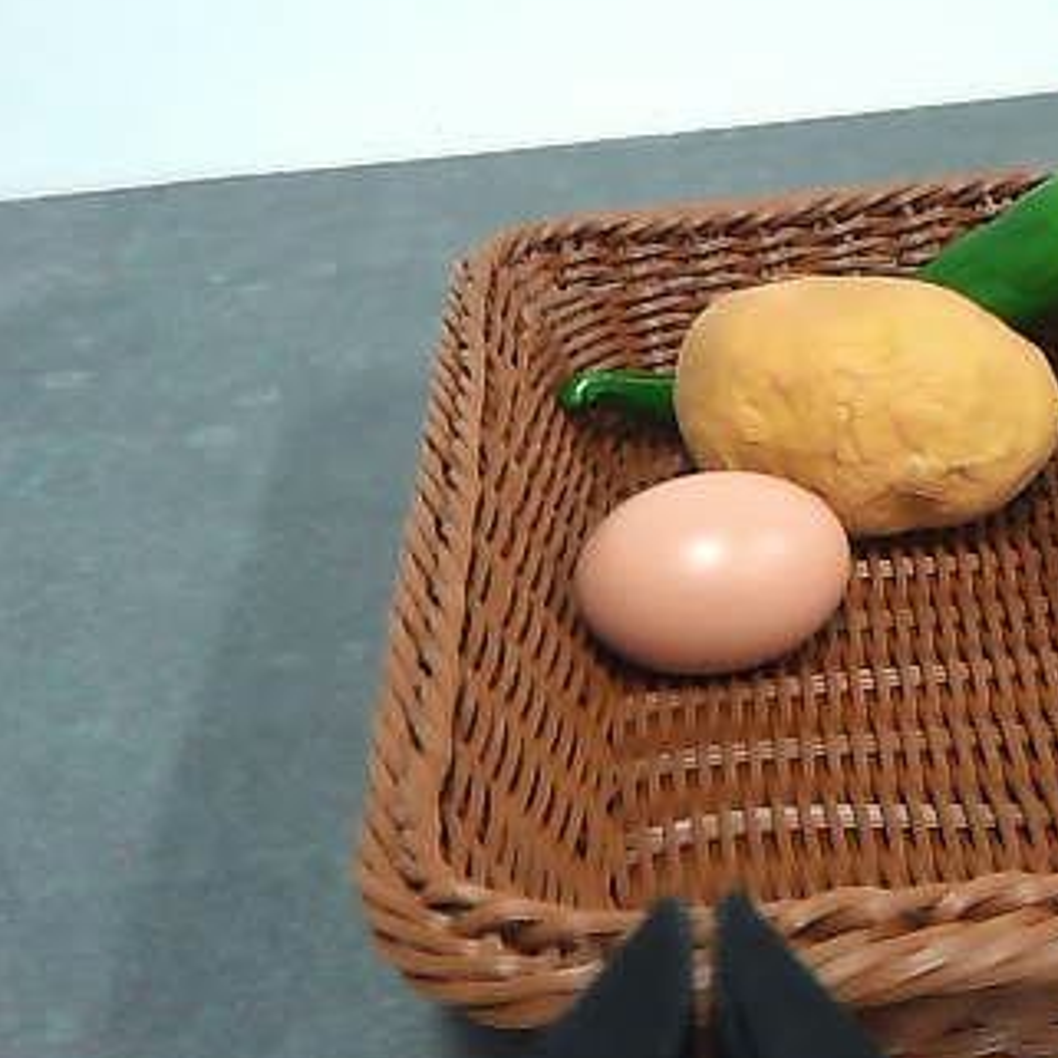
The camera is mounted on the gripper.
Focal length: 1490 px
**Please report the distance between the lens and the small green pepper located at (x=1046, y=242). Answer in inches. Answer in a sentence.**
Relative to the camera, the small green pepper located at (x=1046, y=242) sits at a depth of 15.2 inches.

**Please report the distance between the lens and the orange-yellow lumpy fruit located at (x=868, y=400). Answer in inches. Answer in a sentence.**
Relative to the camera, the orange-yellow lumpy fruit located at (x=868, y=400) sits at a depth of 13.2 inches.

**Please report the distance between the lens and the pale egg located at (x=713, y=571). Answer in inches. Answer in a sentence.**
Relative to the camera, the pale egg located at (x=713, y=571) sits at a depth of 12.2 inches.

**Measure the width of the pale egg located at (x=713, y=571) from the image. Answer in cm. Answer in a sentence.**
The pale egg located at (x=713, y=571) is roughly 5.8 centimetres across.

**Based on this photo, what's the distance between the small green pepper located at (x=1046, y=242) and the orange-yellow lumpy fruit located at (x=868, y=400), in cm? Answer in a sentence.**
The actual distance between the small green pepper located at (x=1046, y=242) and the orange-yellow lumpy fruit located at (x=868, y=400) is close to 8.5 centimetres.

